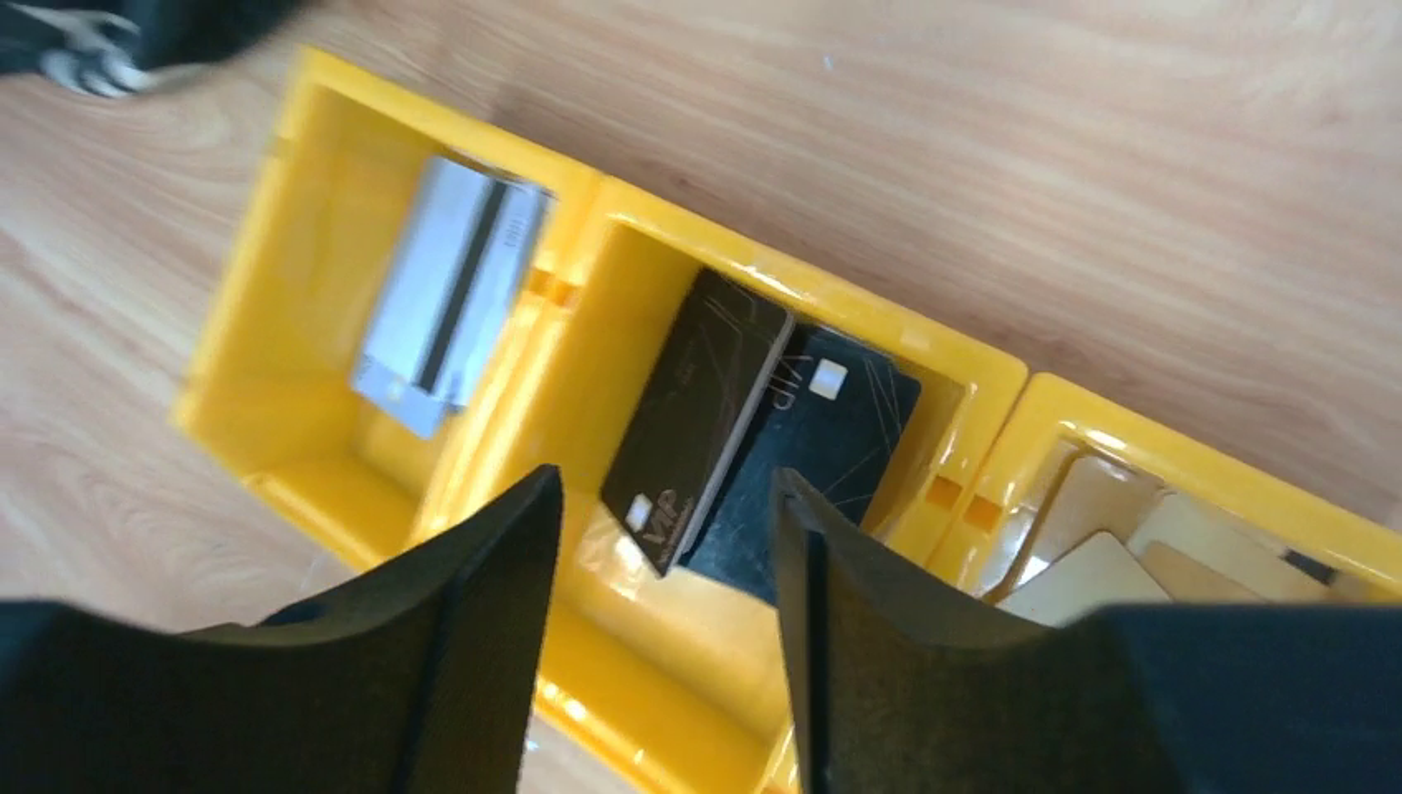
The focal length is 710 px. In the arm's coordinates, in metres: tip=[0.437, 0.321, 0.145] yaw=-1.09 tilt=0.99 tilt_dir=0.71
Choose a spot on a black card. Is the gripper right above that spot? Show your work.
Black card: pixel (733, 326)
Where the gripper would land: (782, 471)
Offset right in the picture ≈ -0.008 m
Offset up in the picture ≈ 0.047 m
Picture right, in the arm's axes = (cos(yaw), sin(yaw)) = (cos(-1.09), sin(-1.09)) = (0.462, -0.887)
Picture up, in the arm's axes = (-sin(yaw), cos(yaw)) = (0.887, 0.462)
Move = offset right × picture right + offset up × picture up = -0.008 × (0.462, -0.887) + 0.047 × (0.887, 0.462) = (0.038, 0.029) m
Goal = tip + move = (0.437, 0.321) + (0.038, 0.029) = (0.475, 0.350) m
Length of the move = √(0.038² + 0.029²) = 0.048 m
Lined up (within 0.02 m)? 0.048 ≥ 0.02, so no
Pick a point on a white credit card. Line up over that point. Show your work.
White credit card: pixel (465, 248)
Where the gripper would land: (782, 471)
Offset right in the picture ≈ -0.114 m
Offset up in the picture ≈ 0.083 m
Picture right, in the arm's axes = (cos(yaw), sin(yaw)) = (cos(-1.09), sin(-1.09)) = (0.462, -0.887)
Picture up, in the arm's axes = (-sin(yaw), cos(yaw)) = (0.887, 0.462)
Move = offset right × picture right + offset up × picture up = -0.114 × (0.462, -0.887) + 0.083 × (0.887, 0.462) = (0.021, 0.139) m
Goal = tip + move = (0.437, 0.321) + (0.021, 0.139) = (0.458, 0.460) m
Length of the move = √(0.021² + 0.139²) = 0.141 m
Lined up already (within 0.02 m)? 0.141 ≥ 0.02, so no
